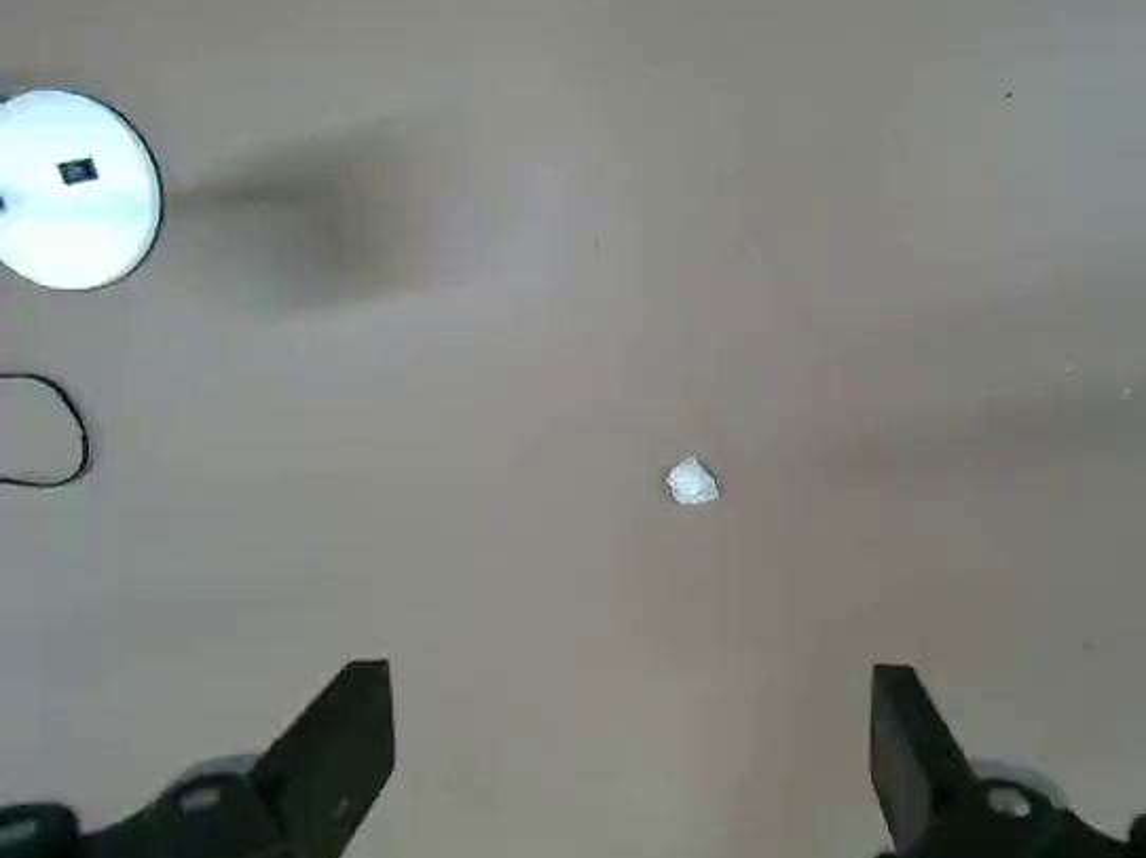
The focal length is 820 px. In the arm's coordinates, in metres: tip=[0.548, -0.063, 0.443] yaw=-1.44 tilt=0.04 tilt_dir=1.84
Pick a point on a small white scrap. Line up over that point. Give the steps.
Small white scrap: pixel (692, 485)
Spot straight below the gripper: (705, 400)
Error right in the picture ≈ -0.009 m
Error up in the picture ≈ -0.062 m
Picture right, in the arm's axes = (cos(yaw), sin(yaw)) = (cos(-1.44), sin(-1.44)) = (0.130, -0.991)
Picture up, in the arm's axes = (-sin(yaw), cos(yaw)) = (0.991, 0.130)
Move = error right × picture right + error up × picture up = -0.009 × (0.130, -0.991) + (-0.062) × (0.991, 0.130) = (-0.063, 0.001) m
New position = tip + move = (0.548, -0.063) + (-0.063, 0.001) = (0.485, -0.062) m
Distance to move = √((-0.063)² + 0.001²) = 0.063 m
Lined up already (within 0.02 m)? 0.063 ≥ 0.02, so no
